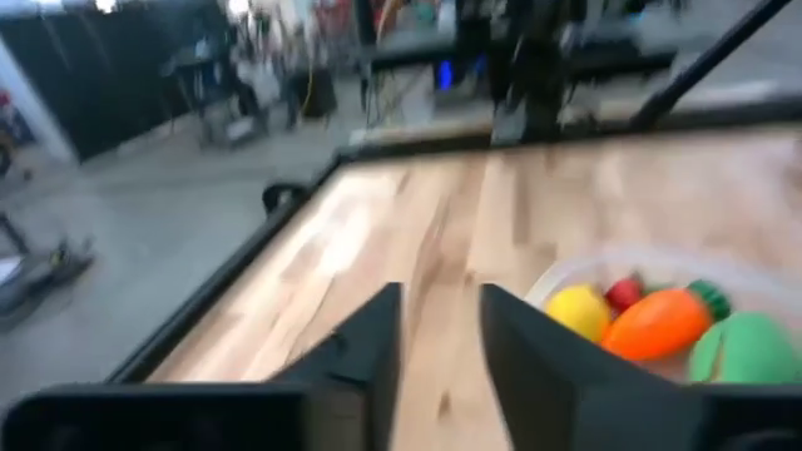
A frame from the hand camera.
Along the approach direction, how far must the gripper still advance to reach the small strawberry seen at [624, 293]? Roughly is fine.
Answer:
0.18 meters
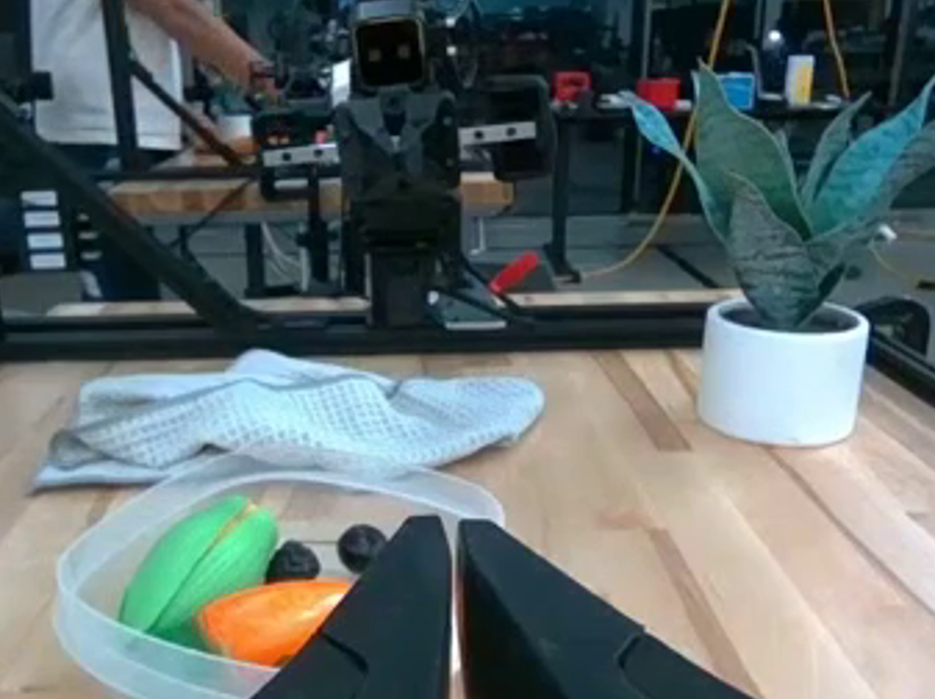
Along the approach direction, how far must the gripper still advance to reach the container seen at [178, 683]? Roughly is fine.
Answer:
0.16 meters
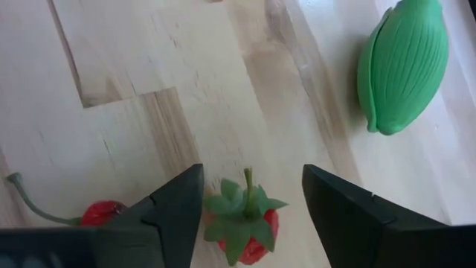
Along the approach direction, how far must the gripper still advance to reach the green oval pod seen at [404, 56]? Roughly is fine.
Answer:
0.06 meters
